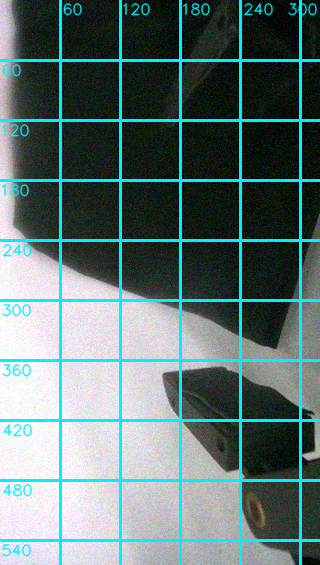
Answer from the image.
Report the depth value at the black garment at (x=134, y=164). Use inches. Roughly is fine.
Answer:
5 inches
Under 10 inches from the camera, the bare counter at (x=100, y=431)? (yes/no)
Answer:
yes
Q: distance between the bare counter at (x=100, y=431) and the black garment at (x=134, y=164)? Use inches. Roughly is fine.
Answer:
5 inches
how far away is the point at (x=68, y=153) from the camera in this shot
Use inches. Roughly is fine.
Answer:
6 inches
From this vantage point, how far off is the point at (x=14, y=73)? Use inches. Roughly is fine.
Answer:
7 inches
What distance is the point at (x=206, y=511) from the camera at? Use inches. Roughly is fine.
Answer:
4 inches
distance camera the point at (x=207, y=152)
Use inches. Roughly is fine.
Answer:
5 inches
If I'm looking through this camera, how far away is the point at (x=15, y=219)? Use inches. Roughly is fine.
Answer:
7 inches
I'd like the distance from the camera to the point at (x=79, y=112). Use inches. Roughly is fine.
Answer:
6 inches
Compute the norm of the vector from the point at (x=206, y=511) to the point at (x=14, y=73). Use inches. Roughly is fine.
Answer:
10 inches
